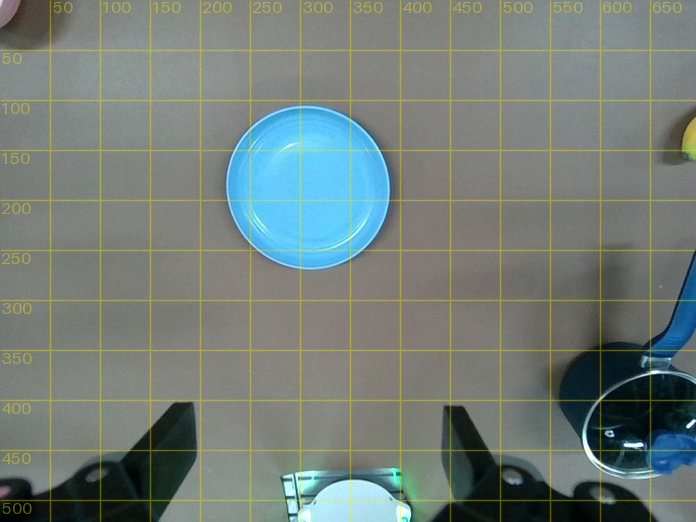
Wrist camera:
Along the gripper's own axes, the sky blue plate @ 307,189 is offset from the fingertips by 4.0 centimeters left, 10.9 centimeters up and 37.5 centimeters forward.
